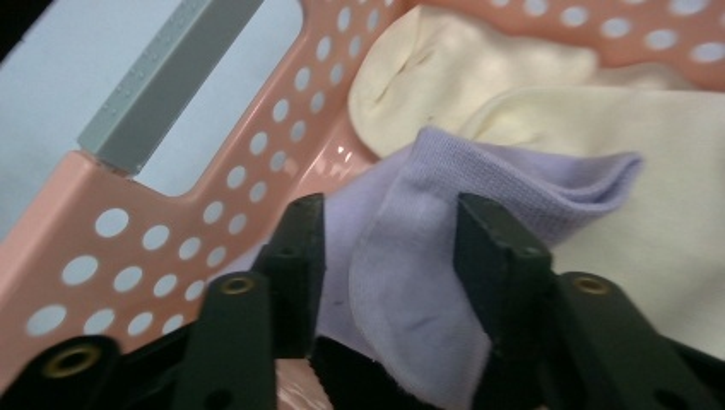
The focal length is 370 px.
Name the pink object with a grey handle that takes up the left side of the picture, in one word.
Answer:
Basket
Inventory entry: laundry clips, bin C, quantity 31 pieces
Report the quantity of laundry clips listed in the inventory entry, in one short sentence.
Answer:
The entry lists 31 pieces.
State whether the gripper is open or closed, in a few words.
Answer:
Open, around some fabric
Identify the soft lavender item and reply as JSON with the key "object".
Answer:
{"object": "cloth"}
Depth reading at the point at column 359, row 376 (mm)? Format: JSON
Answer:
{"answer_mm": 112}
